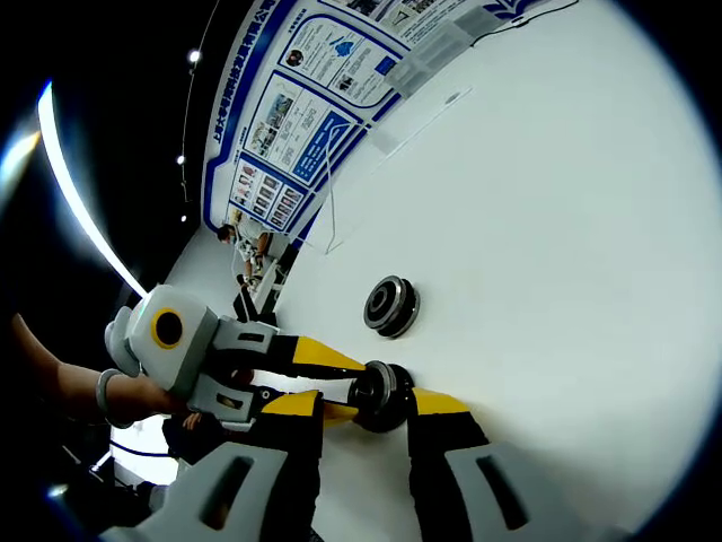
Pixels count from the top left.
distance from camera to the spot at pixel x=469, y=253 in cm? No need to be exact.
About 14 cm from the camera.
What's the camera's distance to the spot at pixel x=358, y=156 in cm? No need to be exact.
Looks like 86 cm.
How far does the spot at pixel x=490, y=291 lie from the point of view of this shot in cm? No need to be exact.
Looks like 12 cm.
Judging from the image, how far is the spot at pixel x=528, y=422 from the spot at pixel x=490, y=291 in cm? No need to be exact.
Just about 7 cm.
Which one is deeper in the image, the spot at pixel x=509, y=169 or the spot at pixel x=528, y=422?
My answer is the spot at pixel x=509, y=169.
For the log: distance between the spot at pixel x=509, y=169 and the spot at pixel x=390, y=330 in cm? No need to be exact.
It's about 15 cm.
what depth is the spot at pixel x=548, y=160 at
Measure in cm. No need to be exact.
Close to 11 cm.
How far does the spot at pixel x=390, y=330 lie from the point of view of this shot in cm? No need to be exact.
The spot at pixel x=390, y=330 sits about 16 cm away.
